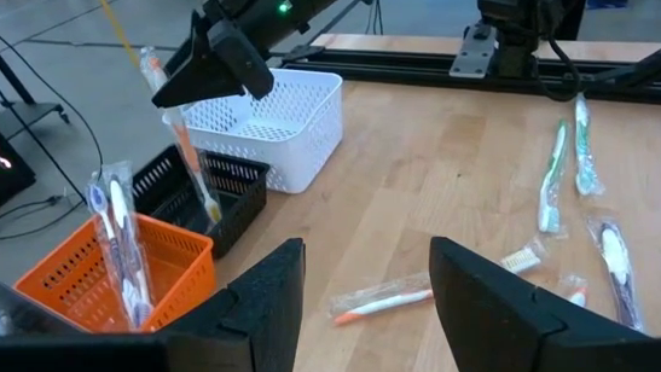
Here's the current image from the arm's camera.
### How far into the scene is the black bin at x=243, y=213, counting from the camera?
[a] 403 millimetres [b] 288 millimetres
[a] 403 millimetres

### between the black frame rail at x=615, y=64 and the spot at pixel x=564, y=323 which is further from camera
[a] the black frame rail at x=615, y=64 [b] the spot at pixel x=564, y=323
[a] the black frame rail at x=615, y=64

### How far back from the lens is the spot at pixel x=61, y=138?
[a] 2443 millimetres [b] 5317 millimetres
[a] 2443 millimetres

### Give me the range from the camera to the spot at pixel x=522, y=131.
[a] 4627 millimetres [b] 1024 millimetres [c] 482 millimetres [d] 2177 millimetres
[c] 482 millimetres

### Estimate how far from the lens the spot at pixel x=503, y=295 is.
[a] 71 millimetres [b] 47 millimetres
[a] 71 millimetres

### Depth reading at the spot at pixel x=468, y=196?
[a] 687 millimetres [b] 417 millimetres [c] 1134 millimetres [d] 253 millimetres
[b] 417 millimetres

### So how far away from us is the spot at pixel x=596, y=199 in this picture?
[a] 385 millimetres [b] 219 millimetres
[a] 385 millimetres

